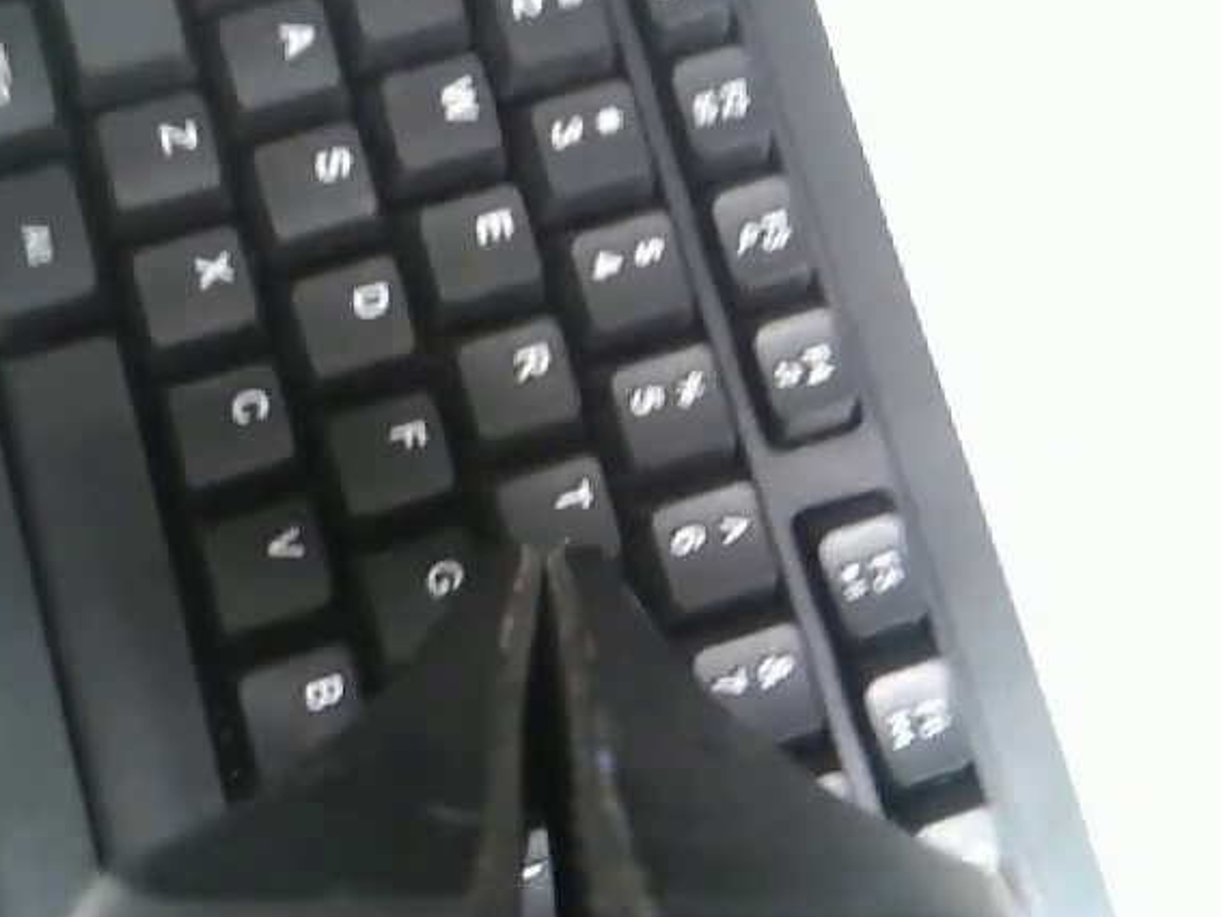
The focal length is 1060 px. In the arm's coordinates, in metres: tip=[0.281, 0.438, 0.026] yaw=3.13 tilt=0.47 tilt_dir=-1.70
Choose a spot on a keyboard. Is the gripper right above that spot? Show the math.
Keyboard: pixel (318, 188)
Spot straight below the gripper: (529, 651)
Error right in the image ≈ -0.030 m
Error up in the image ≈ 0.061 m
Image right, in the arm's axes = (cos(yaw), sin(yaw)) = (cos(3.13), sin(3.13)) = (-1.000, 0.012)
Image up, in the arm's axes = (-sin(yaw), cos(yaw)) = (-0.012, -1.000)
Move = error right × image right + error up × image up = -0.030 × (-1.000, 0.012) + 0.061 × (-0.012, -1.000) = (0.029, -0.061) m
Goal = tip + move = (0.281, 0.438) + (0.029, -0.061) = (0.310, 0.377) m
Length of the move = √(0.029² + (-0.061)²) = 0.068 m
Lined up (within 0.02 m)? 0.068 ≥ 0.02, so no
